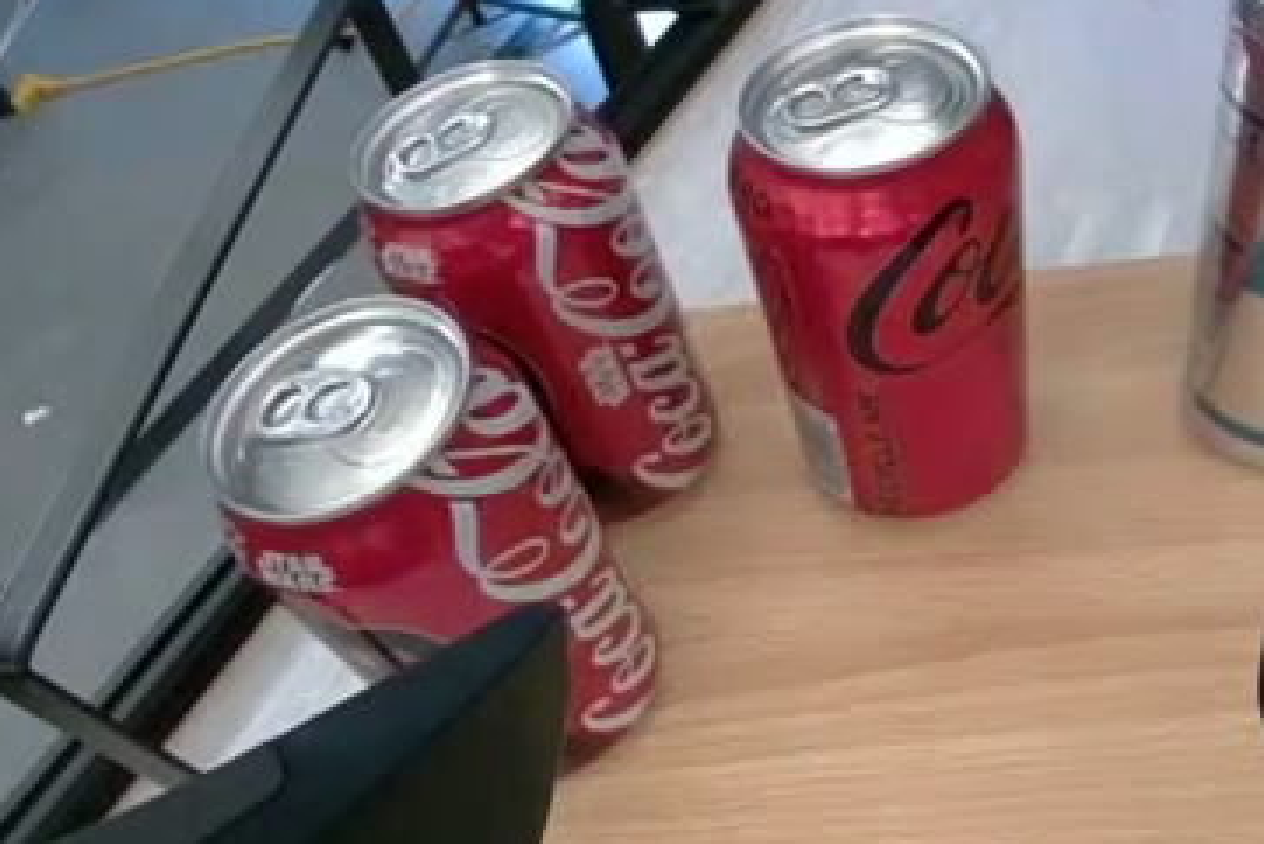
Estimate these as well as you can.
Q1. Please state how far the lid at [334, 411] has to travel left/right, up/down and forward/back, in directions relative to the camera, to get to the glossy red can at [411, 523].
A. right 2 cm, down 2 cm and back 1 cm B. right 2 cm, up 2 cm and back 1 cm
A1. A. right 2 cm, down 2 cm and back 1 cm

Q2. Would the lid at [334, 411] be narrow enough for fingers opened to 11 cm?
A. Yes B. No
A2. A. Yes

